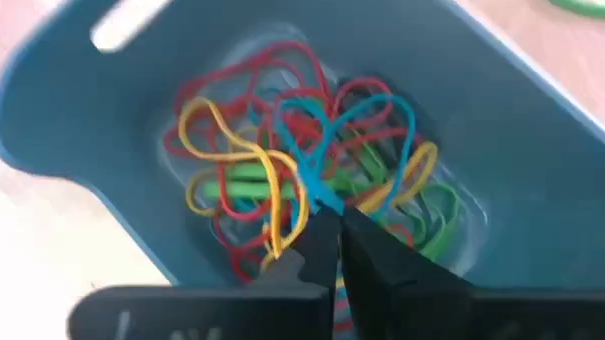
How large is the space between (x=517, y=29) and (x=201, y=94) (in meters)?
0.180

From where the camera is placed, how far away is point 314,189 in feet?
0.444

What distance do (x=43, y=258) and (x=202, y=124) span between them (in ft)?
0.397

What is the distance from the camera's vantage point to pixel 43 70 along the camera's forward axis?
120 millimetres

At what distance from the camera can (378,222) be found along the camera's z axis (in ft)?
0.518

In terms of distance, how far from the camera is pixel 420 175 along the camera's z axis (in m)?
0.161

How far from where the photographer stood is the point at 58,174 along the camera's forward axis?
0.413 ft

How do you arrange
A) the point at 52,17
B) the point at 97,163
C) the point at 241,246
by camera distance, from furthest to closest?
the point at 241,246 > the point at 97,163 > the point at 52,17

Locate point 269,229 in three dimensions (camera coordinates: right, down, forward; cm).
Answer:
(-1.5, 2.7, 14.9)

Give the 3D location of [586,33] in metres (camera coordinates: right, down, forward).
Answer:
(0.157, -0.075, 0.178)

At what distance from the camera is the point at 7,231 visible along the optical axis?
0.189 meters

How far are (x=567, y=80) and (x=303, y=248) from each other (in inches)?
7.47

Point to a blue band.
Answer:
[315, 142]

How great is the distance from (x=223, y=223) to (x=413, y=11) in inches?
5.09

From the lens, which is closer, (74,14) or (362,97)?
(74,14)

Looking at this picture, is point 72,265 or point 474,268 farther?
point 72,265

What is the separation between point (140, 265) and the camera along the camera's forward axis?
18.1 centimetres

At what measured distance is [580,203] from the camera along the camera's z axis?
116 millimetres
